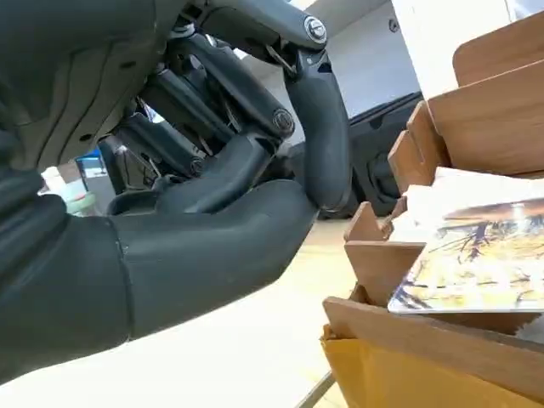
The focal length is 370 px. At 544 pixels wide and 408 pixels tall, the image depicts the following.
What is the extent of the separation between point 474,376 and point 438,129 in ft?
0.43

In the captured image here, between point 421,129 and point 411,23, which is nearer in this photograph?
point 421,129

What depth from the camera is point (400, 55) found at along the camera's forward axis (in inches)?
18.99

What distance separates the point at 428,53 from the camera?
27.7 cm

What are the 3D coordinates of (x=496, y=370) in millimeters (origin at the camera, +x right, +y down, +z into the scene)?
(58, 43, 88)

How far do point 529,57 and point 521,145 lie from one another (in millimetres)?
47

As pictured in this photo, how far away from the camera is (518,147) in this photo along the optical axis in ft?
0.53

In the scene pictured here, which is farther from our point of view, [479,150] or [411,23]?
[411,23]

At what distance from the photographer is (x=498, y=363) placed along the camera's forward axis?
87mm

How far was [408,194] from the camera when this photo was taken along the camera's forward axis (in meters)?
0.17

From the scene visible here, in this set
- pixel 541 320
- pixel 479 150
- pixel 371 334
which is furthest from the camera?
pixel 479 150

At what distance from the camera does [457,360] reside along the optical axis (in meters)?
0.10

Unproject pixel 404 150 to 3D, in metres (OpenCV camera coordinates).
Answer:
(0.067, -0.027, 0.179)

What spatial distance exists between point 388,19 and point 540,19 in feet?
1.19

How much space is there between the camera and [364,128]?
0.35 meters

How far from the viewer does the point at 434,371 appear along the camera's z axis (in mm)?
107

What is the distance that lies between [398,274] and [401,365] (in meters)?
0.03

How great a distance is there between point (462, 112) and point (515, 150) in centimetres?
3.1

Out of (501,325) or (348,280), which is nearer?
(501,325)

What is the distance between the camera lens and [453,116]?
7.03 inches

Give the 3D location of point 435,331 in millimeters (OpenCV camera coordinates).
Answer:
(47, 37, 100)

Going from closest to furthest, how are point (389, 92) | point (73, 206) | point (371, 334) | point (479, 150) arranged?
point (371, 334)
point (479, 150)
point (389, 92)
point (73, 206)

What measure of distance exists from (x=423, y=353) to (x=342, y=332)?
37 mm
